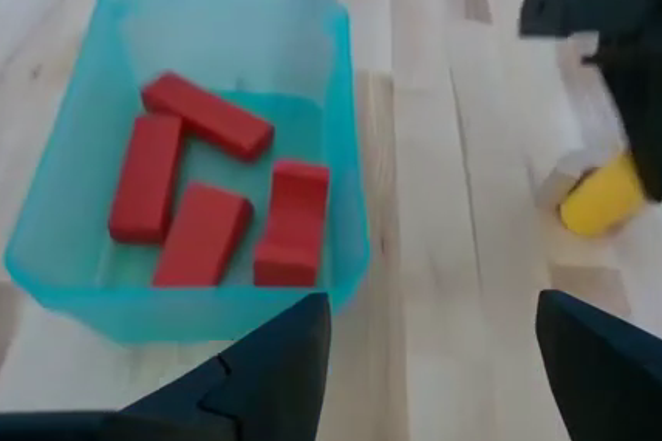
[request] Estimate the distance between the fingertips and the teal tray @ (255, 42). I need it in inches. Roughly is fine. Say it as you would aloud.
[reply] ten inches
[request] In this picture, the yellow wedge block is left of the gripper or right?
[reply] right
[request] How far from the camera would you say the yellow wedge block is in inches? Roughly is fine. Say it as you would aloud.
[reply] eleven inches
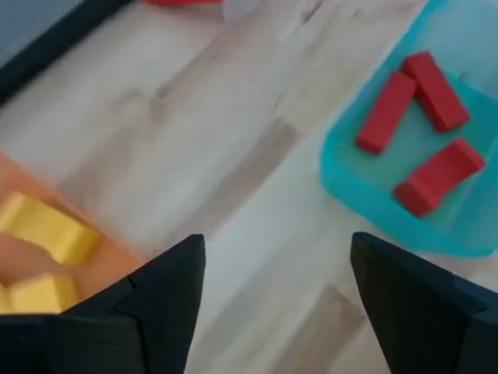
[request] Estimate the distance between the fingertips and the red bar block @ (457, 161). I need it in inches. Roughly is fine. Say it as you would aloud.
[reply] nine inches
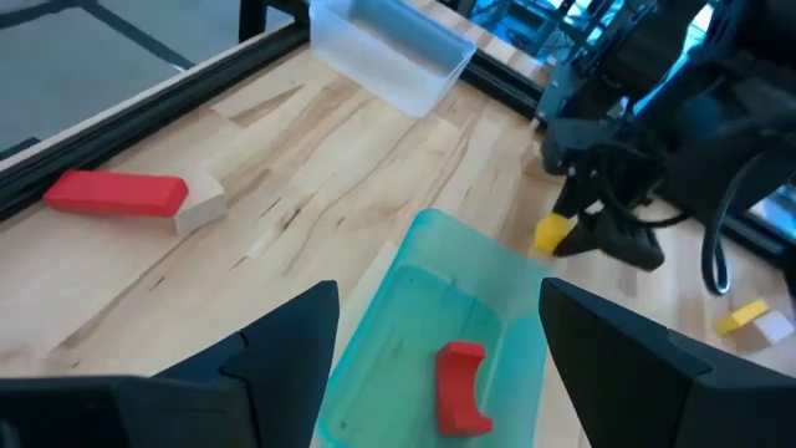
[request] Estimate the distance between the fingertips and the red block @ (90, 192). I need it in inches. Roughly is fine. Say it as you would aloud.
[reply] twelve inches
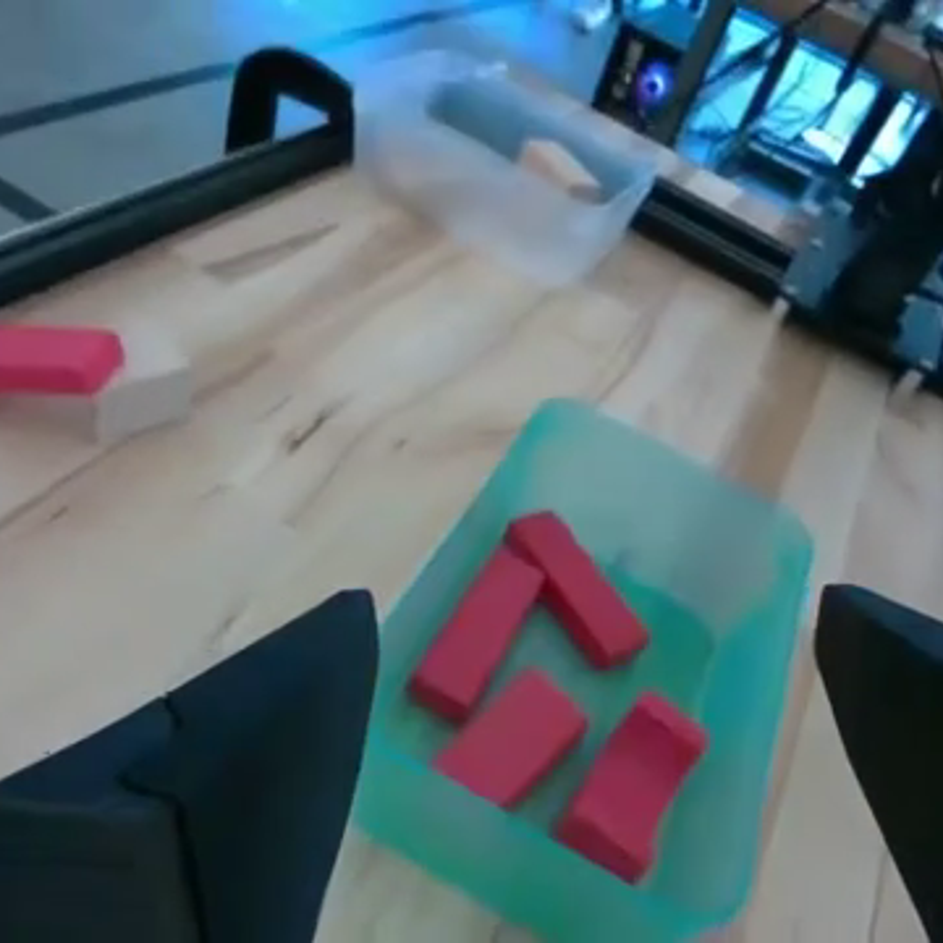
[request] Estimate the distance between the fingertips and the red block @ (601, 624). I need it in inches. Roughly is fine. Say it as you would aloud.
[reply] nine inches
